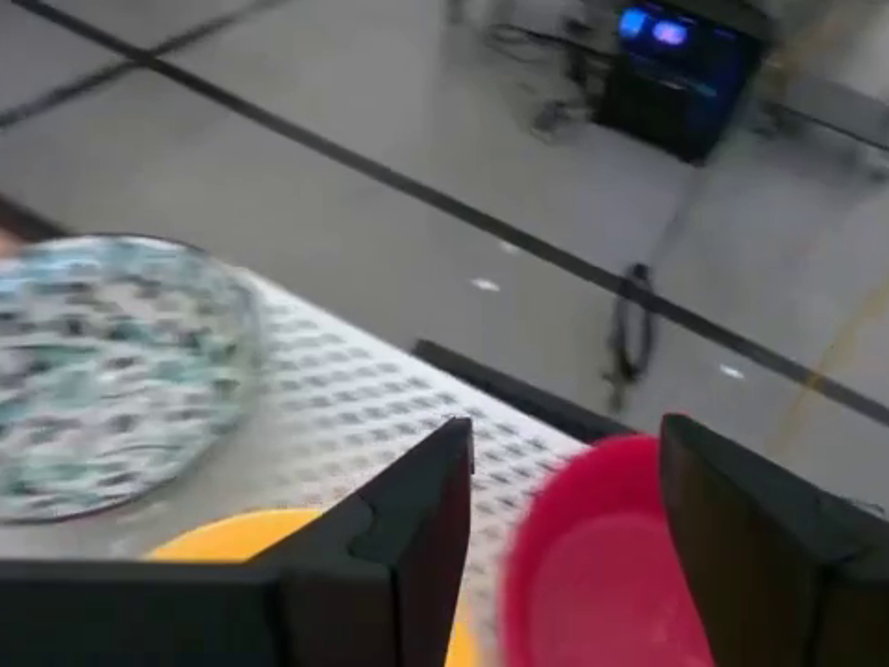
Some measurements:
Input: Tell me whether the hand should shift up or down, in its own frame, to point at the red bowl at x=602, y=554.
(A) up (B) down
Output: B
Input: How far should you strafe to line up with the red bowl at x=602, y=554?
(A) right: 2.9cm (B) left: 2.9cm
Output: A
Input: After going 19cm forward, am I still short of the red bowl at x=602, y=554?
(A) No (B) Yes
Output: A
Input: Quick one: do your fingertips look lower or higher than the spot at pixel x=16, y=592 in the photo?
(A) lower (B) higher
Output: B
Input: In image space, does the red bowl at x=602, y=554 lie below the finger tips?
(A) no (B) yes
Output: B
